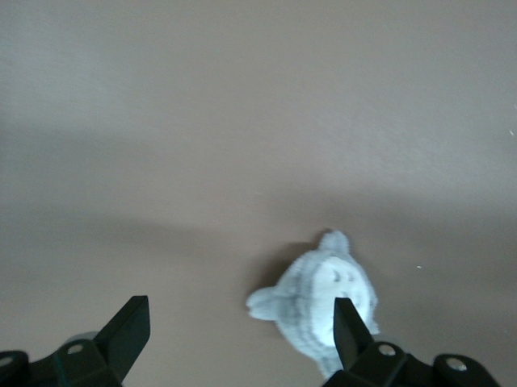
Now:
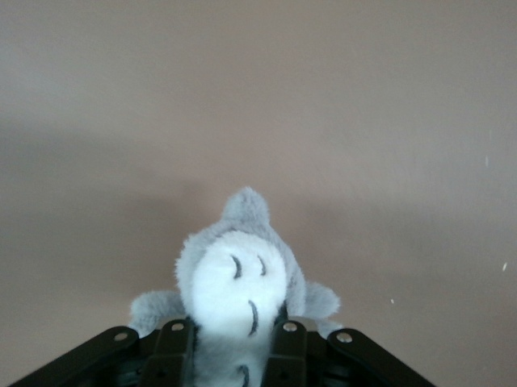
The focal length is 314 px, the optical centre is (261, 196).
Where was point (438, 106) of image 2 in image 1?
[467, 83]
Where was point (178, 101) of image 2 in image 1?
[227, 81]
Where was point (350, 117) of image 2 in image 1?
[385, 95]
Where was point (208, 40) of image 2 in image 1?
[255, 23]
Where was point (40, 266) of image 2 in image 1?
[102, 233]
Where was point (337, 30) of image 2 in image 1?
[373, 12]
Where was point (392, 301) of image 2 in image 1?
[419, 267]
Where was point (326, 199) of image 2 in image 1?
[361, 172]
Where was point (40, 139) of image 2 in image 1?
[103, 117]
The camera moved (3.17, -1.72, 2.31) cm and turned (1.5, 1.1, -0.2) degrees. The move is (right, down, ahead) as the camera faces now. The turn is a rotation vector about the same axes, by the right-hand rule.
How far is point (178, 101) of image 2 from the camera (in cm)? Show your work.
Match in image 1: (227, 81)
Lens distortion: small
Corrected for the turn = (227, 81) rotated by (-1.5, -1.1, 0.2) degrees = (222, 90)
Disparity in x = 222 - 178 = 44 px
Pixels from centre = 222 - 261 = -39 px
Depth = (focal length · move right - pixels from centre · move ahead) / disparity = (314 · 3.17 - (-39) · 2.31) / 44 = (995.38 - (-90.09)) / 44 = 1085.47 / 44 = 24.7 cm
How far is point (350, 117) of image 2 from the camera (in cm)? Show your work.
Match in image 1: (385, 95)
Lens distortion: small
Corrected for the turn = (385, 95) rotated by (-1.5, -1.1, 0.2) degrees = (377, 105)
Disparity in x = 377 - 350 = 27 px
Pixels from centre = 377 - 261 = 116 px
Depth = (focal length · move right - pixels from centre · move ahead) / disparity = (314 · 3.17 - 116 · 2.31) / 27 = (995.38 - 267.96) / 27 = 727.42 / 27 = 26.9 cm
